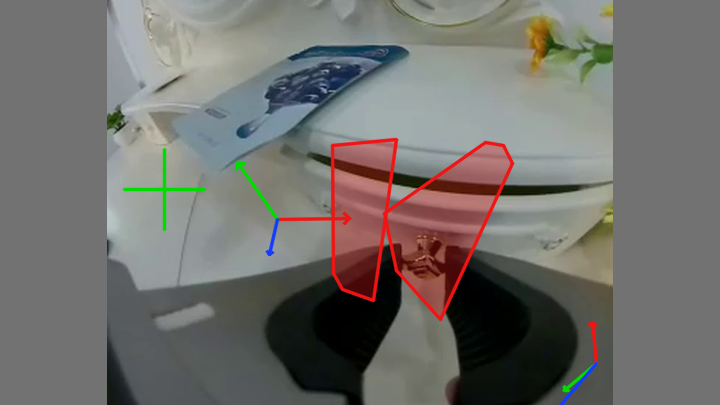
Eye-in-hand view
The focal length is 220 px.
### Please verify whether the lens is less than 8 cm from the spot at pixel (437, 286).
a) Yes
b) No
b

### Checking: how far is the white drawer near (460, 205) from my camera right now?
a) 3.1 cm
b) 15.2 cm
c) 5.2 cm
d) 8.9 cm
d

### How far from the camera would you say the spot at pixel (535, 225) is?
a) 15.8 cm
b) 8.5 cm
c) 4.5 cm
b

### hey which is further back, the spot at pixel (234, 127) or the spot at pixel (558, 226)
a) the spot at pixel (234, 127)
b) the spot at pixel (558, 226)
a

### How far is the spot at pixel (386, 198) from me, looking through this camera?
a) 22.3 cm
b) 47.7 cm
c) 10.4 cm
c

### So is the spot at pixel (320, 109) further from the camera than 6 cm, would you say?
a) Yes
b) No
a

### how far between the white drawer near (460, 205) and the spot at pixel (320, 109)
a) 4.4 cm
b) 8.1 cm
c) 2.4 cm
b

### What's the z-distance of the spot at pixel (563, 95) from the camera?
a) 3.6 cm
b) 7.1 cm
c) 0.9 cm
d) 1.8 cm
b

